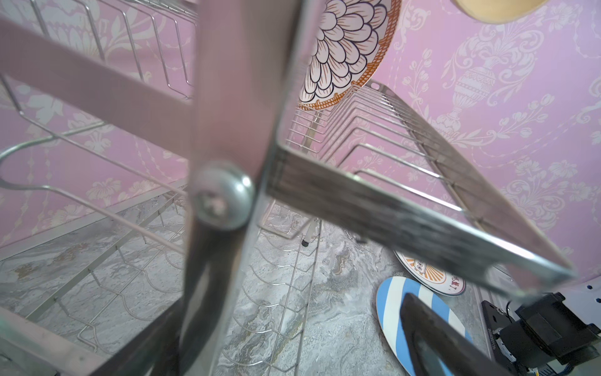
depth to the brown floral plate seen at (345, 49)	0.25 metres
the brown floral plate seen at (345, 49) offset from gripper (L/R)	Right 0.05 metres
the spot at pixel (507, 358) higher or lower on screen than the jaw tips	Lower
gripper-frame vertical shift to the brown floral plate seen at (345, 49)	Up 0.11 metres
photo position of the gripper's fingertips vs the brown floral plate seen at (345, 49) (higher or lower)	Lower
